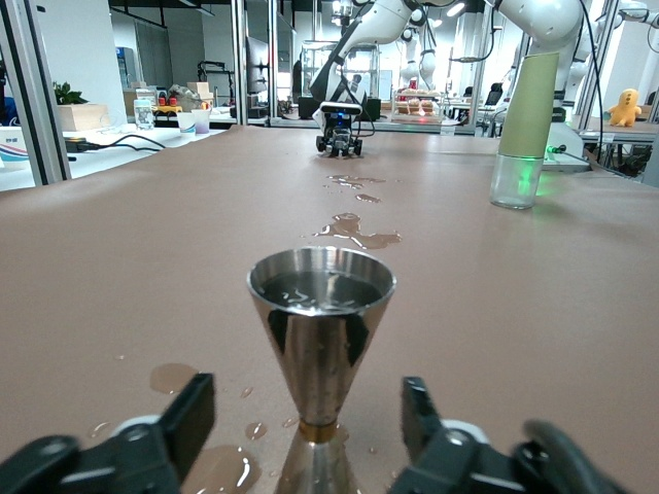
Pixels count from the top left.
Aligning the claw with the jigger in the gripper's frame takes 0.006 m right and 0.047 m up.
